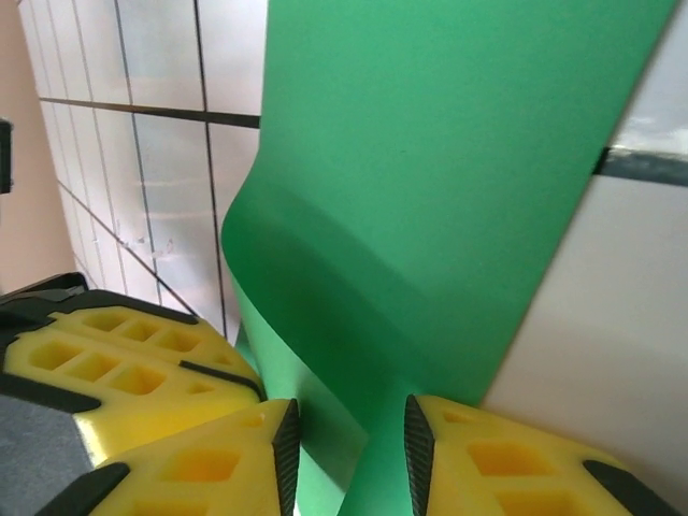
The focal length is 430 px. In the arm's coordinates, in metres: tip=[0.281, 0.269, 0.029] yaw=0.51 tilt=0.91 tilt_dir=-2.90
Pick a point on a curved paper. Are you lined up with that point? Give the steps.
Curved paper: at (430, 161)
Going straight down, the gripper lands at: (392, 399)
Error right in the image: about 0.007 m
Error up in the image: about 0.055 m
Image right, in the arm's axes = (cos(yaw), sin(yaw)) = (cos(0.51), sin(0.51)) = (0.873, 0.488)
Image up, in the arm's axes = (-sin(yaw), cos(yaw)) = (-0.488, 0.873)
Move = error right * image right + error up * image up = 0.007 * (0.873, 0.488) + 0.055 * (-0.488, 0.873) = (-0.021, 0.051) m
Target = tip + move = (0.281, 0.269) + (-0.021, 0.051) = (0.260, 0.320) m
Length of the move = sqrt((-0.021)^2 + 0.051^2) = 0.055 m
Lined up (within 0.02 m)? 0.055 >= 0.02, so no
